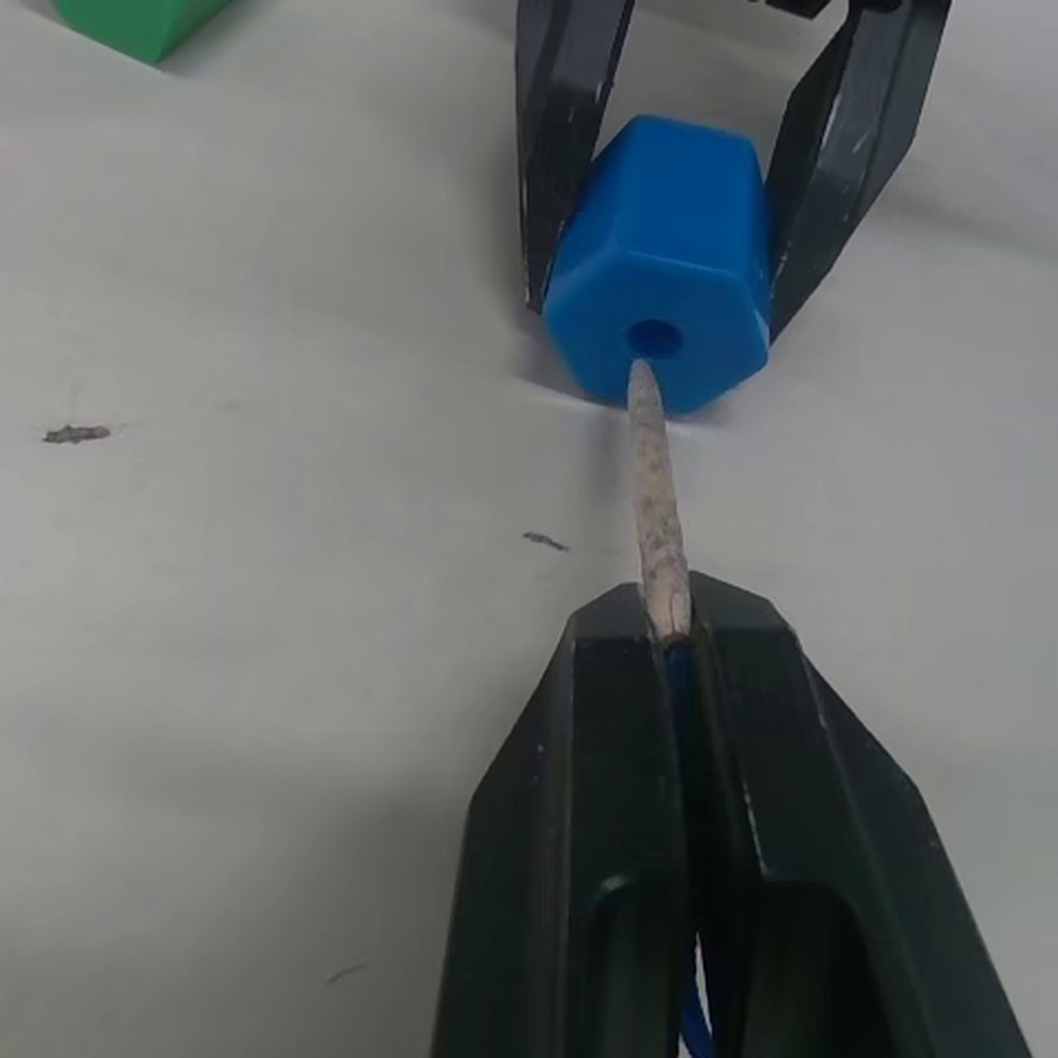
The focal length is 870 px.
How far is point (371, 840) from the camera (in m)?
0.098
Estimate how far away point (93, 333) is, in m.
0.126
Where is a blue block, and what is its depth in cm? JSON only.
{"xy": [660, 276], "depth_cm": 11.0}
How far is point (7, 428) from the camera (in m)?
0.117
